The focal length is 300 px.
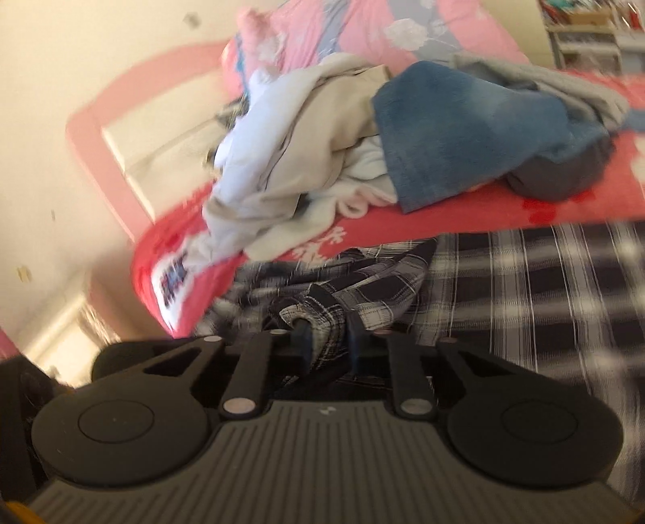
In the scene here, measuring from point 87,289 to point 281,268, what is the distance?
0.833 meters

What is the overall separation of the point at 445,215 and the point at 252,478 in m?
0.370

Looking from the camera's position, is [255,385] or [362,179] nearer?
[255,385]

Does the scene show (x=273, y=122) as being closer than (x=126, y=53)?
Yes

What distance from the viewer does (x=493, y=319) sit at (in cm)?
20.0

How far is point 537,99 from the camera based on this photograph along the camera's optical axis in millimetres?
283

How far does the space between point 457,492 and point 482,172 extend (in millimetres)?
375

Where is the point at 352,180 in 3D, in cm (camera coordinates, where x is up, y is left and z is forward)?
(10.5, -3.4, 43.4)

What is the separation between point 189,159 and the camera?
0.920m

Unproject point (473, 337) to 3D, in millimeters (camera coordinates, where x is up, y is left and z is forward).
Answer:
(-63, -107, 197)

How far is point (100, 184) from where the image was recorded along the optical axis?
0.777 m

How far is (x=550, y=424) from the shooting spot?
0.139 feet

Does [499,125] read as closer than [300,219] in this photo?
Yes

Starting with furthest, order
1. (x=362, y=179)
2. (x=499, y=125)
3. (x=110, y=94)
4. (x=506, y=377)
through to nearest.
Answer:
(x=110, y=94), (x=362, y=179), (x=499, y=125), (x=506, y=377)

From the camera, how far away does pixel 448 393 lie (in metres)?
0.069

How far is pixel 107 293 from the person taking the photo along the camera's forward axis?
2.881 ft

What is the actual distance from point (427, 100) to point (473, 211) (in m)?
0.155

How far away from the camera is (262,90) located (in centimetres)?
52.2

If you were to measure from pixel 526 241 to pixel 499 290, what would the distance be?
58 mm

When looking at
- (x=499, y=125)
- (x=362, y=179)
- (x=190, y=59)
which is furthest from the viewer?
(x=190, y=59)

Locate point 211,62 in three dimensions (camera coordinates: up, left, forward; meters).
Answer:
(0.752, 0.464, 0.960)

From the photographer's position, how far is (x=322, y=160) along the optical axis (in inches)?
16.09

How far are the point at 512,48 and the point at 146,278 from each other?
116.2 centimetres
